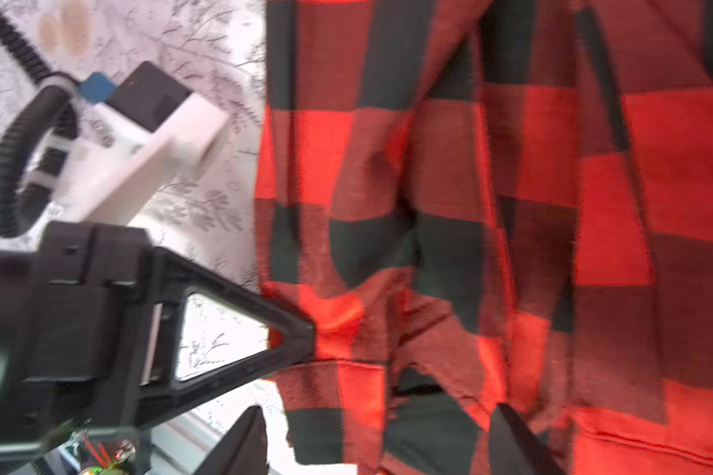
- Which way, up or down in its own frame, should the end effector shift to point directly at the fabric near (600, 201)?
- The gripper should go up.
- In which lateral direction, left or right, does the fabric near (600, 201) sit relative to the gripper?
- Right, I think.
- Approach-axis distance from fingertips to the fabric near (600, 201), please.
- Roughly 0.046 metres.
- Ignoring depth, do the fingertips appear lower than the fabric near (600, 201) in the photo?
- Yes.
